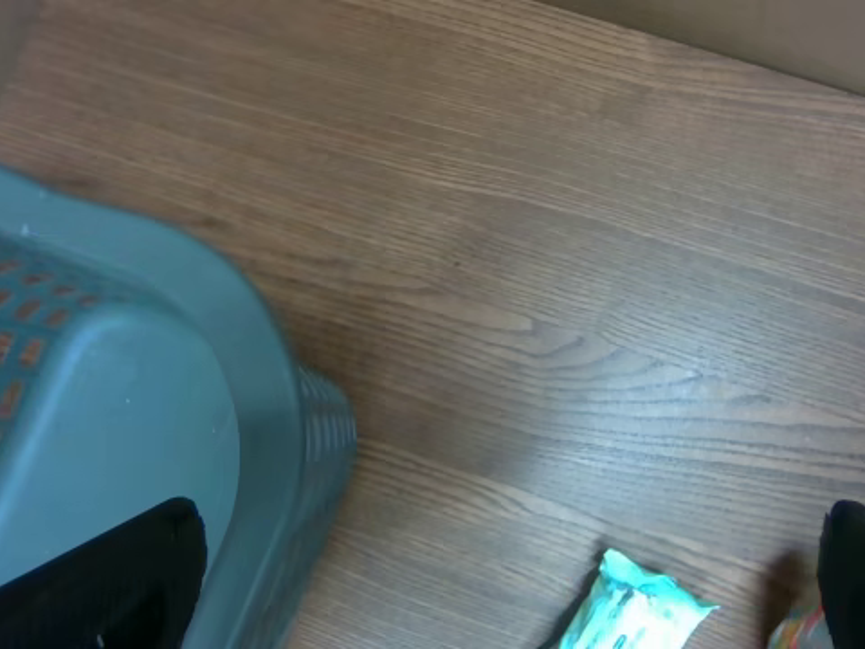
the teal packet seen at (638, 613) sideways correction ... 8.9 cm right
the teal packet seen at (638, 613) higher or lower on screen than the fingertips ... lower
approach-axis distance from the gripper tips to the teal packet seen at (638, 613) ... 19.2 cm
